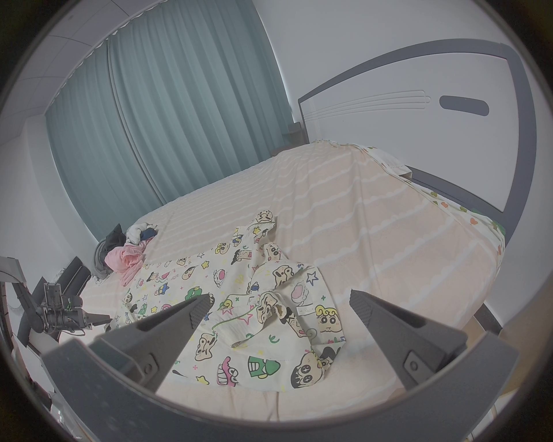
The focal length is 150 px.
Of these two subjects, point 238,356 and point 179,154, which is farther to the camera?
point 179,154

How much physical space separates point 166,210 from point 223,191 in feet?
1.959

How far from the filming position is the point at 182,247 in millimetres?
496

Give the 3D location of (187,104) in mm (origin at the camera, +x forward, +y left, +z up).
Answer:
(1096, 884, 1158)

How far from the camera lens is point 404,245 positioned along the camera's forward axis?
0.223 metres

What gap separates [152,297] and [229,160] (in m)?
1.481

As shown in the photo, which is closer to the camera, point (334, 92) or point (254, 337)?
point (254, 337)

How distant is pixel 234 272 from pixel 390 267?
303 mm

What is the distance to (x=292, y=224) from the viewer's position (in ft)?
1.283

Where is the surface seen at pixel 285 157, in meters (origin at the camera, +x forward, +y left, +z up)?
(0.771, -0.052, 0.342)

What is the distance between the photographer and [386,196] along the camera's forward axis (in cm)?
32.5

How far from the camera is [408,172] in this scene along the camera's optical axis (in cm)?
42.9

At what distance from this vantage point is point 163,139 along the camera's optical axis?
120.1cm

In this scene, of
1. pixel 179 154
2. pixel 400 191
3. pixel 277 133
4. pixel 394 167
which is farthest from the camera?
pixel 277 133

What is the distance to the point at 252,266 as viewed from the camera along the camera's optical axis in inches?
11.85

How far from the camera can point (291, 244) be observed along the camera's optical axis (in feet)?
1.132

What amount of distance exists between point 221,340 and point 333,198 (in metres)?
0.399

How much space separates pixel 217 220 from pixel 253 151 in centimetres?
120.9

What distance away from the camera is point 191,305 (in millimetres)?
69

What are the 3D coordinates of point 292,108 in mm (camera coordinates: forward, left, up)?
(1334, -171, 1184)

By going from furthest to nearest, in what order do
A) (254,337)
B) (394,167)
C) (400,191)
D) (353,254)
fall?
(394,167) → (400,191) → (353,254) → (254,337)

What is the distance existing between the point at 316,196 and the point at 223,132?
1.412 meters

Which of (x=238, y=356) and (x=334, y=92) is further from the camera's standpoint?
(x=334, y=92)
